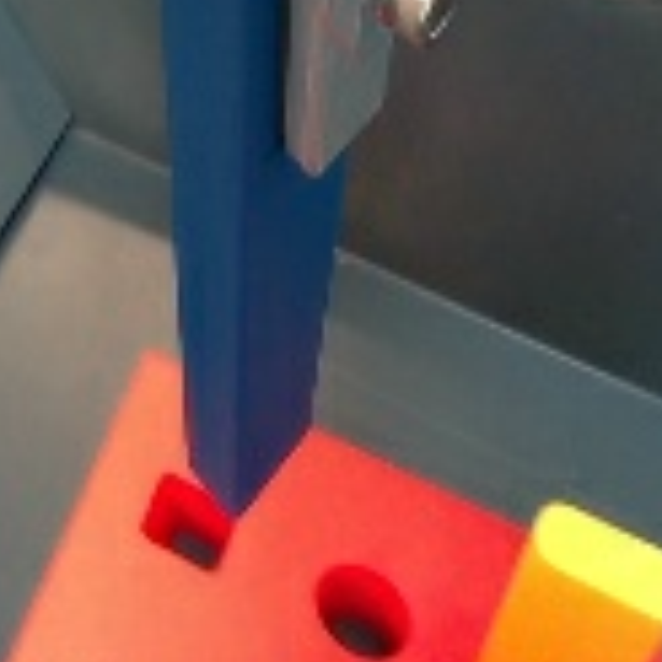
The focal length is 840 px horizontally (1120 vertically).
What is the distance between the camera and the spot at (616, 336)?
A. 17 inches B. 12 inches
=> A
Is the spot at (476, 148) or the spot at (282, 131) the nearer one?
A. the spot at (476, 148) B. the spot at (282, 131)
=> B
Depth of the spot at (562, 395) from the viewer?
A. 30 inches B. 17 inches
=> B
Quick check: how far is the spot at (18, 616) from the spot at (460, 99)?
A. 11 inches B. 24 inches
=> A
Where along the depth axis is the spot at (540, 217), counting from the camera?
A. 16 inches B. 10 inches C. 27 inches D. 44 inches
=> A
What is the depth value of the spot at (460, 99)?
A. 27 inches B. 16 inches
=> B
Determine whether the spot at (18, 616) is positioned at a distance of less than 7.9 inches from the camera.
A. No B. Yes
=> A
